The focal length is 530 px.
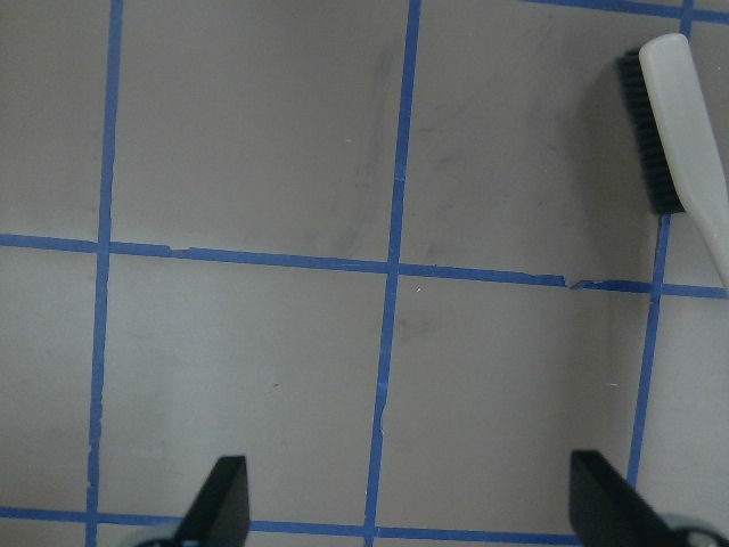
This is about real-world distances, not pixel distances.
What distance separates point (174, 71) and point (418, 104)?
20.4cm

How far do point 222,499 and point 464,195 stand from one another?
373mm

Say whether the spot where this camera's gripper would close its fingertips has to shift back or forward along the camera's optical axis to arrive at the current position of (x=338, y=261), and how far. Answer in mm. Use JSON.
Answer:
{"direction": "forward", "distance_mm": 295}

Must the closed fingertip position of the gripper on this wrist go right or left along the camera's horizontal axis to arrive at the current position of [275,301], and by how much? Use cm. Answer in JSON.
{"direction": "left", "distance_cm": 9.4}

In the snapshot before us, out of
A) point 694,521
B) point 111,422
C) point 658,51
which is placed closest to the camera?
point 658,51

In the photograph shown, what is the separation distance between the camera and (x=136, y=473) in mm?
461

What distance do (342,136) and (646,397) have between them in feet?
1.184

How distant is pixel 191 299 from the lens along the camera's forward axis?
1.477 feet

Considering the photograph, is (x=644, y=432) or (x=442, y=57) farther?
(x=644, y=432)

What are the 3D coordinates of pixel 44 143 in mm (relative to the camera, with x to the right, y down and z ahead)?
(-269, -105, 432)

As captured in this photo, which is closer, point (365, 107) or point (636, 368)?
point (365, 107)

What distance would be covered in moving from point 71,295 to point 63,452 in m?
0.139

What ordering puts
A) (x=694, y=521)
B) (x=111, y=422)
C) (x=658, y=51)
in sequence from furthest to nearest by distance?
(x=694, y=521), (x=111, y=422), (x=658, y=51)

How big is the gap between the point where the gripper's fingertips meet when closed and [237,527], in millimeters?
52

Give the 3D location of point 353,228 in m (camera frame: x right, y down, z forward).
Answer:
(-0.015, -0.036, 0.453)

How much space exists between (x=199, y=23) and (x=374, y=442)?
38.6cm

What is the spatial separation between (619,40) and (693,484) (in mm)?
410

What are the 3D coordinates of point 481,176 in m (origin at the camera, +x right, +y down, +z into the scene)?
(0.095, -0.081, 0.455)

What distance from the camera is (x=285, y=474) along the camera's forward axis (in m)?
0.468

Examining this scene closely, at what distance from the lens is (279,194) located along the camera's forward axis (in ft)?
1.466

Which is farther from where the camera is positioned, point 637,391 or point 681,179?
point 637,391

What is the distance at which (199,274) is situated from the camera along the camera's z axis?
44.9 cm

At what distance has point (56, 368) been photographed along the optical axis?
1.472 ft

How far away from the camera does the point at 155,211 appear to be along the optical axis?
0.442 metres

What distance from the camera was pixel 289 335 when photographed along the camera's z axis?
1.501ft

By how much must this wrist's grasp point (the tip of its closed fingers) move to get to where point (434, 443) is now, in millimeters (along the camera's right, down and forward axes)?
(46, 96, 313)

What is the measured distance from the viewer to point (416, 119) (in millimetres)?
448
